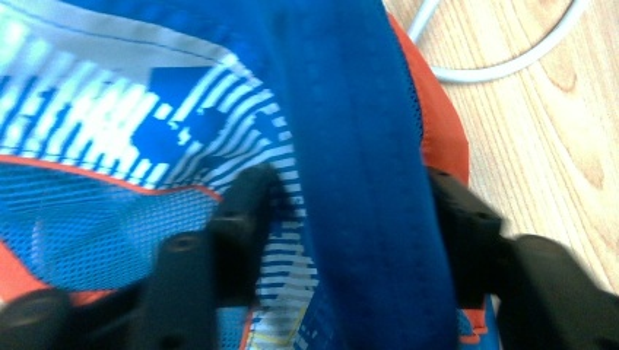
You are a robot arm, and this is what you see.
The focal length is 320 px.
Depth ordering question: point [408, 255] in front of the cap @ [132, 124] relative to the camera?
Yes.
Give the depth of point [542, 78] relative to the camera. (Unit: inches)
About 5.8 in.
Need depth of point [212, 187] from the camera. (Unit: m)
About 0.116 m.
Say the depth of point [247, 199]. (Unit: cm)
About 8.2 cm.
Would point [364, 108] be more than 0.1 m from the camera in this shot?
No.
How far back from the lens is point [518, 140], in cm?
About 14.8 cm.
